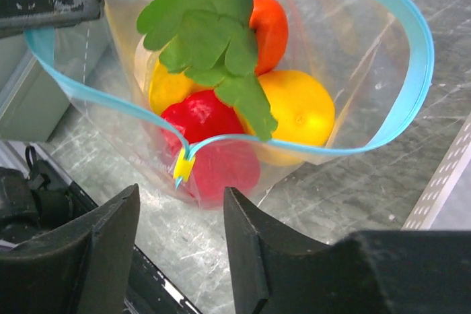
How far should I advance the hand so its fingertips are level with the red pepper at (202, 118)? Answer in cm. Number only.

7

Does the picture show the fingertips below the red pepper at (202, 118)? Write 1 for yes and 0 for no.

1

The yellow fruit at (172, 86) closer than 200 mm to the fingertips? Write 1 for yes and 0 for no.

1

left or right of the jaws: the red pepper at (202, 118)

right

